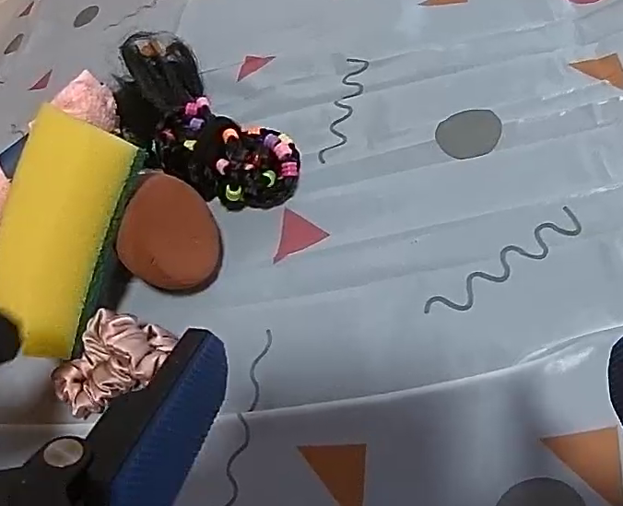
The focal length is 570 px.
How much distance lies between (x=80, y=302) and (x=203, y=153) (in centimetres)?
9.0

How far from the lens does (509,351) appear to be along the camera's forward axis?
188 mm

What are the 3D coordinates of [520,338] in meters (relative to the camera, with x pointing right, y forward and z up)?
(0.072, 0.189, -0.032)

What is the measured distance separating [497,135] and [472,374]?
0.110 meters

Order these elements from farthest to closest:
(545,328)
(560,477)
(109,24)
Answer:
(109,24) → (545,328) → (560,477)

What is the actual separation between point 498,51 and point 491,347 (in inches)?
6.21

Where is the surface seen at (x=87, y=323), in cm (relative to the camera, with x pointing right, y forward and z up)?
(-10.0, 23.7, -3.3)

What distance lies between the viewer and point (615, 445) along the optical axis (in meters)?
0.157

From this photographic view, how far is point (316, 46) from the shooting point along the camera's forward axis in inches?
12.49

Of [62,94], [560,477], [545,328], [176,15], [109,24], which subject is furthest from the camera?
[109,24]

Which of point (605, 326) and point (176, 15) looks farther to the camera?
point (176, 15)

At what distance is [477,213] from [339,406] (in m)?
0.094

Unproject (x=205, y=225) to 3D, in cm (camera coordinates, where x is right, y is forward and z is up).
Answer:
(-4.7, 24.9, 1.1)

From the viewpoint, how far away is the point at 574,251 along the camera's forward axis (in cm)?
19.7

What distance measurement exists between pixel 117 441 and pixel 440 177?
0.619ft

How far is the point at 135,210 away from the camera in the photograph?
236mm

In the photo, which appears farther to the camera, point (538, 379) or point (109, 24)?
point (109, 24)

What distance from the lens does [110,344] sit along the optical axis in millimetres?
219

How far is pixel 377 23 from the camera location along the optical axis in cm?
31.0

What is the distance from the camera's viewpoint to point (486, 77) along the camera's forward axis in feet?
0.848

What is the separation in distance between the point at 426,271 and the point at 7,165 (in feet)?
0.821

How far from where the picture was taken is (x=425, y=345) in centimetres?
20.2
